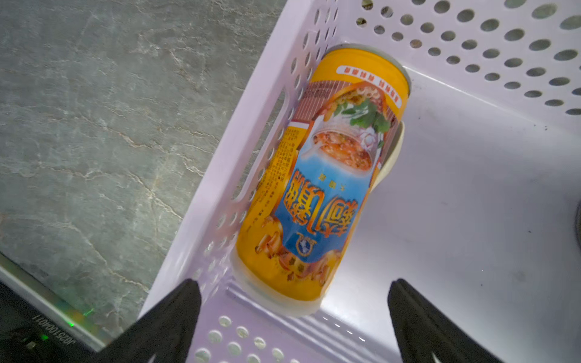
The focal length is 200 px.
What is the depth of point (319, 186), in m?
0.109
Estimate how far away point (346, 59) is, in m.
0.123
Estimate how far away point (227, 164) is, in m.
0.088
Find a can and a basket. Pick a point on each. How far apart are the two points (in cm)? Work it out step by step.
Can: pixel (336, 154), depth ≈ 11.1 cm
Basket: pixel (464, 227), depth ≈ 16.1 cm
Offset in the image plane ≈ 12.3 cm
Depth offset = 16.1 - 11.1 = 5.0 cm
Distance = √(offset in the image plane² + depth offset²) = √(12.3² + 5.0²) = 13.3 cm
